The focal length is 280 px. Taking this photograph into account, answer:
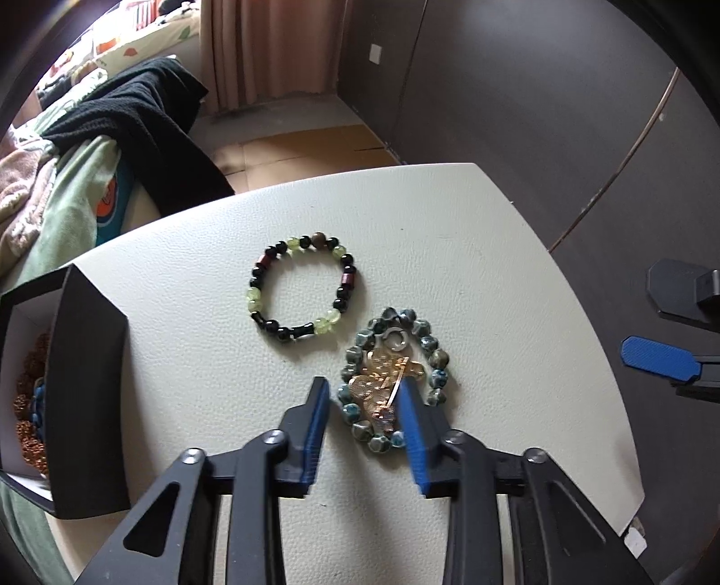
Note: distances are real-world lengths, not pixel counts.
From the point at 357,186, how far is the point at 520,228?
0.14m

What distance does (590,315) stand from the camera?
1.416 feet

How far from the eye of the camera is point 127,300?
129 mm

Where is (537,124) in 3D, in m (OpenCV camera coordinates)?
(0.366, -0.396, 0.393)

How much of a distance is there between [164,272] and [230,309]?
0.06 m

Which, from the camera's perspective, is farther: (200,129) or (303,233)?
(200,129)

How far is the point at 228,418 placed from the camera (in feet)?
0.37

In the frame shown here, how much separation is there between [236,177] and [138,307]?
0.88m

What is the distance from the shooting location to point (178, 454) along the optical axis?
0.330 ft

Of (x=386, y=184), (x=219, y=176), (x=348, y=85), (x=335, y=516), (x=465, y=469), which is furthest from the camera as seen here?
(x=348, y=85)

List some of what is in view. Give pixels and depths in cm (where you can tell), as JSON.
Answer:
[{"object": "grey-blue bead bracelet", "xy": [431, 355]}, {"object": "white table", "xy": [495, 251], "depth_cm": 17.9}, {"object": "open black box", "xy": [85, 360]}, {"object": "gold ornament", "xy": [378, 383], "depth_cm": 12.5}]

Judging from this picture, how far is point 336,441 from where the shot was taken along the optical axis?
11.7 centimetres

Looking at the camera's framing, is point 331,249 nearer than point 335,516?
No

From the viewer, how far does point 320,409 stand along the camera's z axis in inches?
3.62

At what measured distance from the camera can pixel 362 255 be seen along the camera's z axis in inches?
6.42

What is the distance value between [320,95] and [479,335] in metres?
1.57

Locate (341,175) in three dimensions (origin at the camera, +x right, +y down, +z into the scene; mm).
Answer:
(-16, -106, 195)

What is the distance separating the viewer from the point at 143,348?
0.393ft
